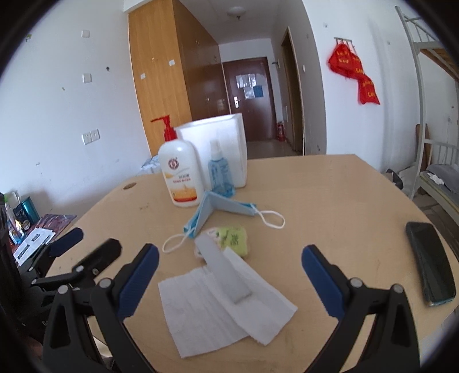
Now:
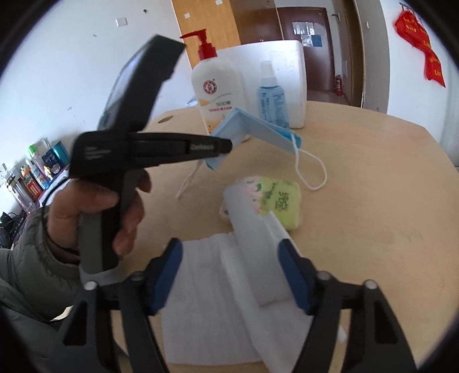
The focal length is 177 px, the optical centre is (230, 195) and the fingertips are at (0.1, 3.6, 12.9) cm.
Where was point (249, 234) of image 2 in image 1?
[217, 263]
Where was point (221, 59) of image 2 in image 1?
[181, 140]
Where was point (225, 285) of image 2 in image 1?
[209, 297]
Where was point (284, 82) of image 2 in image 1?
[227, 154]
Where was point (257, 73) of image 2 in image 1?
[208, 148]
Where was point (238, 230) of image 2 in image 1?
[210, 262]
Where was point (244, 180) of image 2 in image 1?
[207, 231]
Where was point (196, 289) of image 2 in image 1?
[189, 304]
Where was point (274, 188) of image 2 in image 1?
[228, 233]
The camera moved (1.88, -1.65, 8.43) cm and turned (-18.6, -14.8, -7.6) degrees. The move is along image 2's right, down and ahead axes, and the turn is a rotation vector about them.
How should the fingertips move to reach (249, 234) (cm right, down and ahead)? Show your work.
Same point in image 1: (217, 263)
Lens distortion: too large to triangulate
Estimated depth ≈ 13.9 cm
Right of the camera = (x - centre x) · depth / focal length = (249 - 230) · 13.9 / 177 = 1.5 cm
Down from the camera = (y - centre y) · depth / focal length = (234 - 195) · 13.9 / 177 = 3.1 cm
From the fingertips = (right, down, depth) - fingertips = (1.5, 3.1, 13.9) - (0.1, 3.6, 12.9) = (1.4, -0.5, 1.0) cm
If I closed now, would that point be between the fingertips? maybe
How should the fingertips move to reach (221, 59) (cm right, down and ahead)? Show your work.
Same point in image 1: (181, 140)
Lens distortion: too large to triangulate
Estimated depth ≈ 19.6 cm
Right of the camera ≈ -1.3 cm
Down from the camera ≈ -19.4 cm
From the fingertips = (right, down, depth) - fingertips = (-1.3, -19.4, 19.6) - (0.1, 3.6, 12.9) = (-1.4, -23.0, 6.7) cm
If I closed now, would that point be between the fingertips? no
